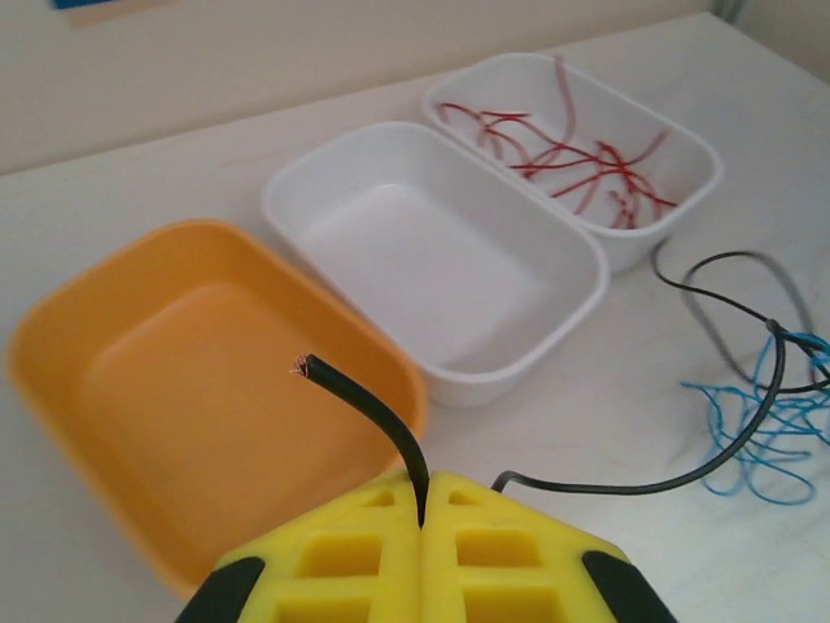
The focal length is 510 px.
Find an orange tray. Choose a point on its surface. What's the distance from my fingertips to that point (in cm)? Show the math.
Where the fingertips would meet: at (424, 500), depth ~ 9.4 cm
Orange tray: at (153, 362), depth ~ 36.2 cm
Ahead = object depth - fingertip depth = 36.2 - 9.4 = 26.8 cm
Right of the fingertips ~ -18.9 cm
Down from the fingertips ~ 0.2 cm
Distance = sqrt(ahead**2 + right**2 + down**2) = sqrt(26.8**2 + (-18.9)**2 + 0.2**2) = 32.8 cm
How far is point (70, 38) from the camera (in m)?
0.43
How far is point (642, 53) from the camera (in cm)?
63.3
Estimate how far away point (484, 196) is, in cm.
41.5
